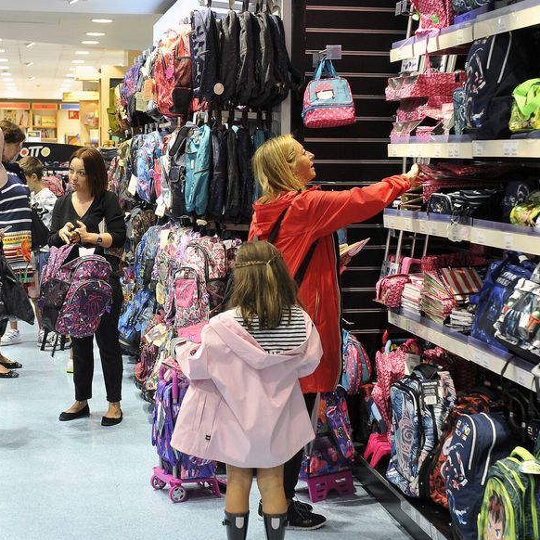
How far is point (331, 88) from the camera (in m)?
4.672
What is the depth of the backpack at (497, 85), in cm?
335.0
